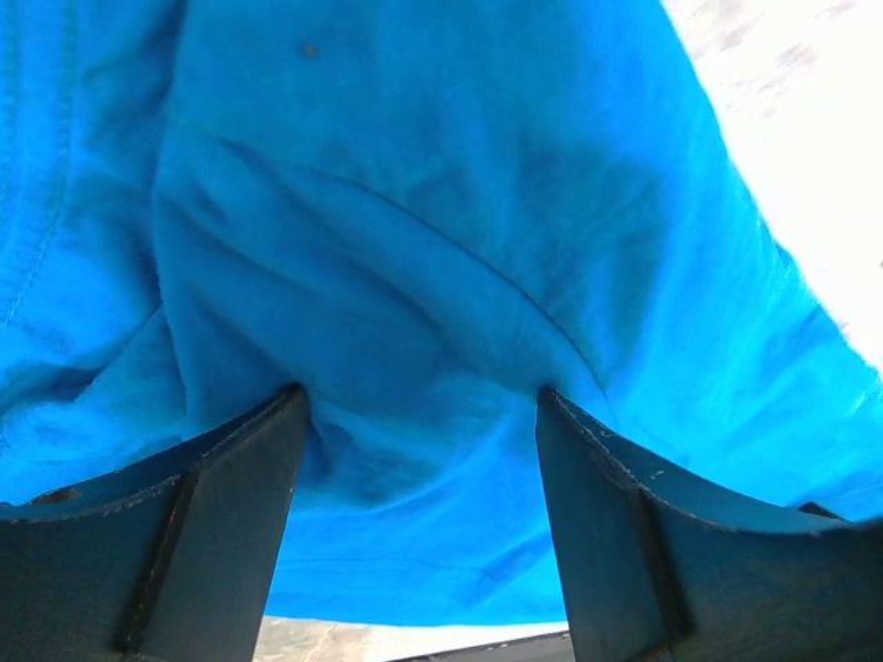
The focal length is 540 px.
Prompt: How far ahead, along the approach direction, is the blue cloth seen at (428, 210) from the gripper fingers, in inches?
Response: 0.8 inches

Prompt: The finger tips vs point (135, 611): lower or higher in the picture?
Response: higher

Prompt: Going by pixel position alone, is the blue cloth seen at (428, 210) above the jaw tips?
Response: yes

